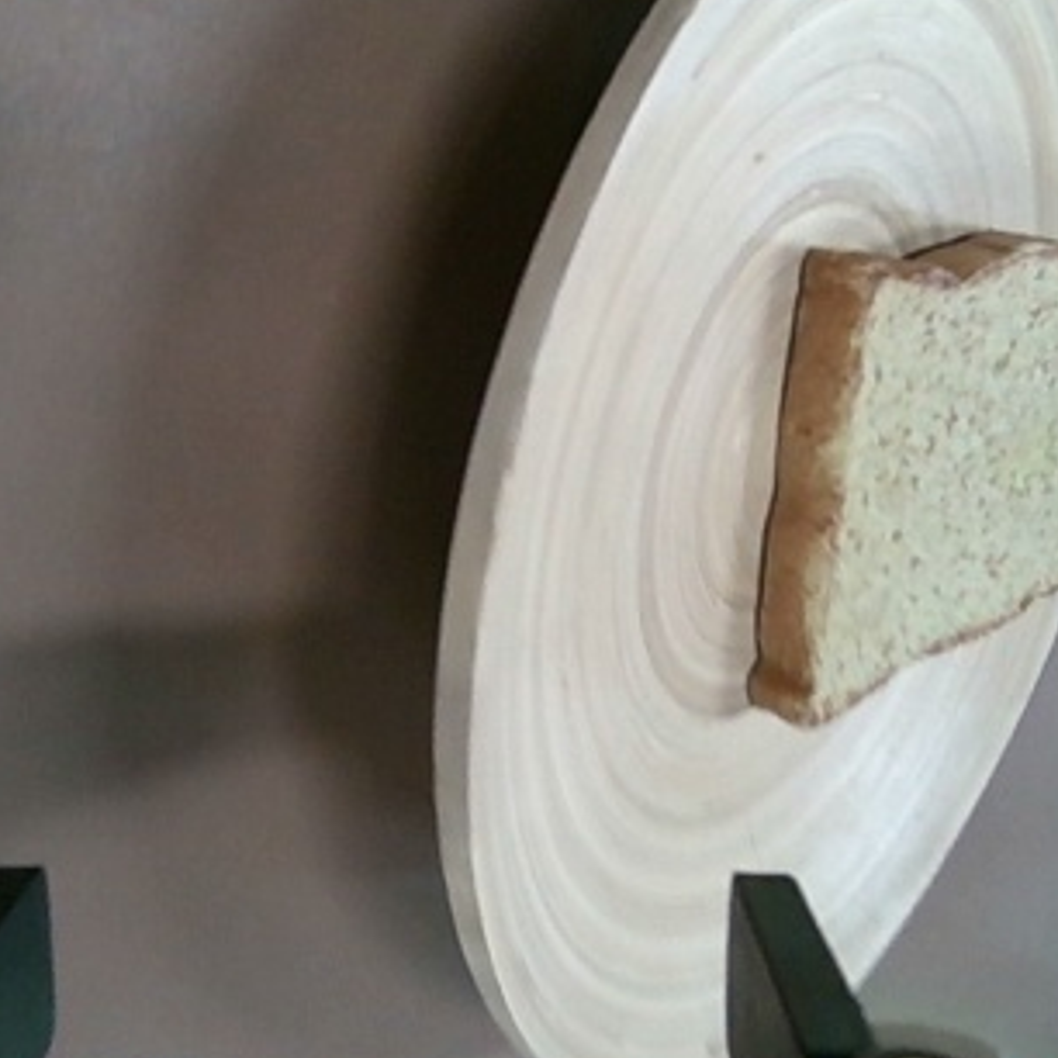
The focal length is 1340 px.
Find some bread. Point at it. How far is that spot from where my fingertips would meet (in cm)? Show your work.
Where the fingertips would meet: at (386, 967), depth ≈ 16.4 cm
Bread: at (962, 378), depth ≈ 34.0 cm
Forward = object depth − fingertip depth = 34.0 − 16.4 = 17.6 cm
Right of the fingertips ≈ 13.5 cm
Down from the fingertips ≈ -8.3 cm
Total distance = √(forward² + right² + down²) = √(17.6² + 13.5² + (-8.3)²) = 23.7 cm
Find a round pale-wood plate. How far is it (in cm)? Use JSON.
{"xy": [911, 46], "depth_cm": 30.1}
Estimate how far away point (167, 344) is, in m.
0.199
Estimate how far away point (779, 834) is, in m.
0.364
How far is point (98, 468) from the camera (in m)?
0.196
